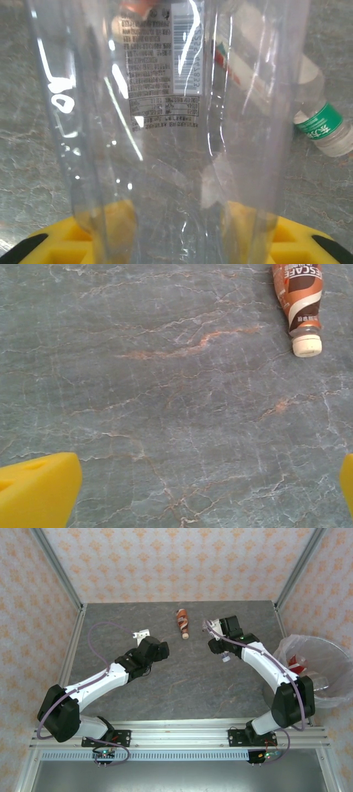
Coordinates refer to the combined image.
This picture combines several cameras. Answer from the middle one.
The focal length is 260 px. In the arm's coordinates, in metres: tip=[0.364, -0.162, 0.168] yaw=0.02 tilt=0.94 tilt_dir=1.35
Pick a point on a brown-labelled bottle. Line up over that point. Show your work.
Brown-labelled bottle: pixel (298, 275)
Going straight down, the gripper lands at: (159, 482)
Offset right in the picture ≈ 0.142 m
Offset up in the picture ≈ 0.227 m
Picture right, in the arm's axes = (cos(yaw), sin(yaw)) = (cos(0.02), sin(0.02)) = (1.000, 0.020)
Picture up, in the arm's axes = (-sin(yaw), cos(yaw)) = (-0.020, 1.000)
Move = offset right · picture right + offset up · picture up = 0.142 · (1.000, 0.020) + 0.227 · (-0.020, 1.000) = (0.137, 0.230) m
Goal = tip + move = (0.364, -0.162) + (0.137, 0.230) = (0.501, 0.068) m
Length of the move = √(0.137² + 0.230²) = 0.268 m
Already lined up (within 0.02 m)? 0.268 ≥ 0.02, so no
